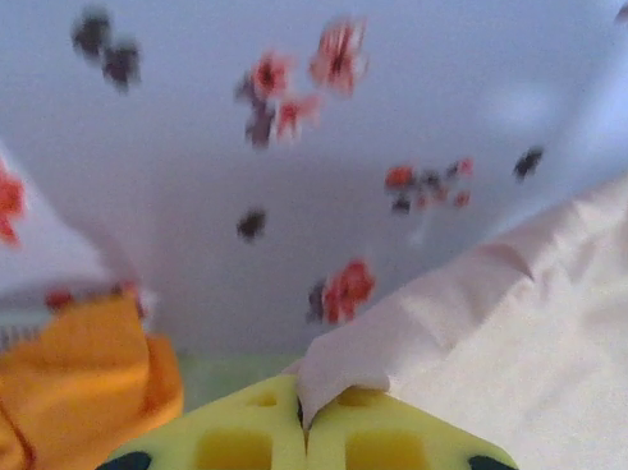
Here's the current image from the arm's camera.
Depth check: is pixel [351, 21] in front of pixel [609, 138] from the camera's point of view?
yes

Tell me the distance between the camera and pixel [100, 225].
51.2 cm

Estimate the camera's range to pixel [115, 226].
51.8 cm

Does pixel [9, 15] or pixel [223, 405] sit farther from the camera?
pixel [9, 15]

For the log: distance between pixel [115, 226] and pixel [9, 15]?
21.9 cm

Depth of pixel [317, 378] from the viewer?
8.4 cm

